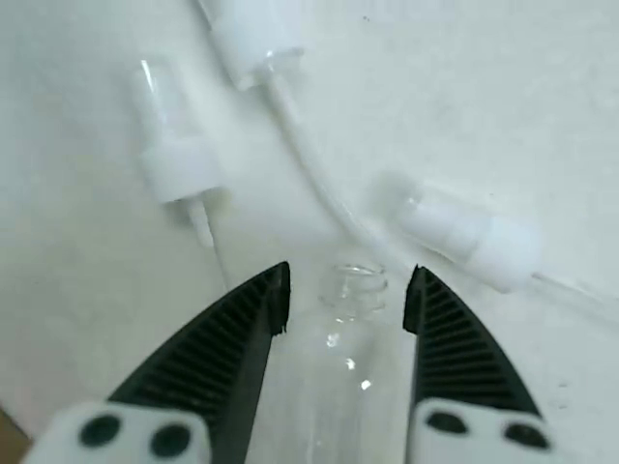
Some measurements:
The spot at pixel (397, 399) closer than 40 centimetres to the lens? Yes or no?
Yes
Compare the depth of the spot at pixel (307, 415) and the spot at pixel (488, 192). Which is farther?
Of the spot at pixel (307, 415) and the spot at pixel (488, 192), the more distant from the viewpoint is the spot at pixel (307, 415).
Distance from camera: which is greater, the spot at pixel (127, 339) or the spot at pixel (435, 159)?
Depth comparison of the spot at pixel (127, 339) and the spot at pixel (435, 159): the farther is the spot at pixel (127, 339).
Which one is deeper in the image, the spot at pixel (462, 92) or the spot at pixel (225, 259)?
Seen from the camera, of the spot at pixel (225, 259) and the spot at pixel (462, 92) the further one is the spot at pixel (225, 259).
Length of the straight line joining the spot at pixel (397, 399) and the spot at pixel (462, 92)?
The actual distance between the spot at pixel (397, 399) and the spot at pixel (462, 92) is close to 11.7 centimetres.
The spot at pixel (488, 192) is how far from the spot at pixel (225, 259)?
Taking depth into account, the spot at pixel (225, 259) and the spot at pixel (488, 192) are 9.6 centimetres apart.
